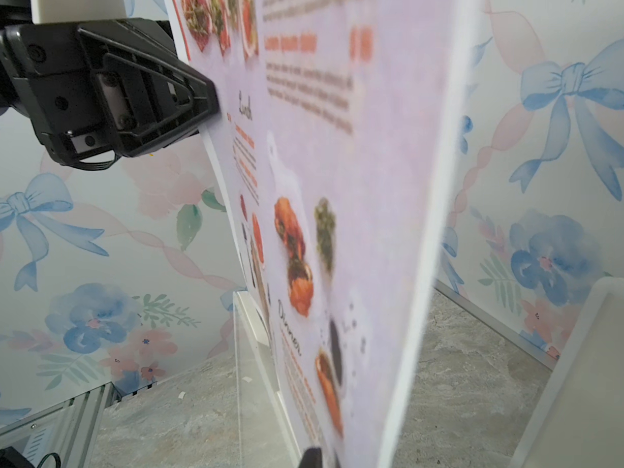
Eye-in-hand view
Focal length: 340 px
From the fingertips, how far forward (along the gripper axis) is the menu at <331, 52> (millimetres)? 5
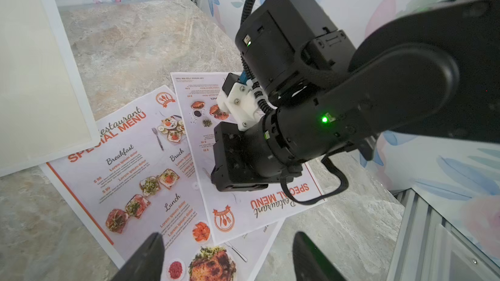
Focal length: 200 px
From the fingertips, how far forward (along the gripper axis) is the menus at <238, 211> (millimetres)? 149
